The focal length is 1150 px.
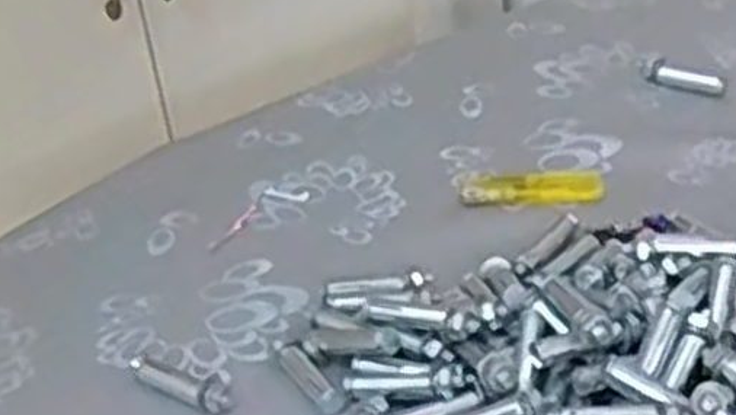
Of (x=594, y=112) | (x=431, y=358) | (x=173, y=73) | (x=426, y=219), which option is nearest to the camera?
(x=431, y=358)

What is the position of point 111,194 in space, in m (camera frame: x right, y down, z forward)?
(-0.150, -0.008, 0.669)

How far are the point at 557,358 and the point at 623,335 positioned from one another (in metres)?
0.031

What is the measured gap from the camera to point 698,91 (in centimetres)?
70.2

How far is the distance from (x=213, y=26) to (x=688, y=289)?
3.123 feet

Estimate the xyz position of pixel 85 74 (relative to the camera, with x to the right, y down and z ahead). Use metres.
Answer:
(-0.325, -0.152, 1.320)

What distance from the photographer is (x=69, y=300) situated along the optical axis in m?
0.592

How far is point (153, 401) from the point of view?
52.5cm

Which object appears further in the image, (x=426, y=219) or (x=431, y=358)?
(x=426, y=219)

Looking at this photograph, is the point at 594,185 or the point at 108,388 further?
the point at 594,185

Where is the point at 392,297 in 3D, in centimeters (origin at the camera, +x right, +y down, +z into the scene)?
(1.2, 4.4, 56.1)

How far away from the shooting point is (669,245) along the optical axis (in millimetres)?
534

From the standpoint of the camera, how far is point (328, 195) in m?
0.655

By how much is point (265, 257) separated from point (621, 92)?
25.6 cm

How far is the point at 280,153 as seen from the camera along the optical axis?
2.264 ft

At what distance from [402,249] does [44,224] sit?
0.205m

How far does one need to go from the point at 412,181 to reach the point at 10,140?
2.574 feet

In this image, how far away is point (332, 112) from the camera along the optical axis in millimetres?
724

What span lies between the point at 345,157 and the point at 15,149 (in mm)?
750

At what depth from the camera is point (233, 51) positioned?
139.4 cm

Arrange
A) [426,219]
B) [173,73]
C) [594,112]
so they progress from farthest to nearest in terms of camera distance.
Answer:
[173,73] > [594,112] > [426,219]

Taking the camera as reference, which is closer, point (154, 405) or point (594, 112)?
point (154, 405)

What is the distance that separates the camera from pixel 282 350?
1.758 feet
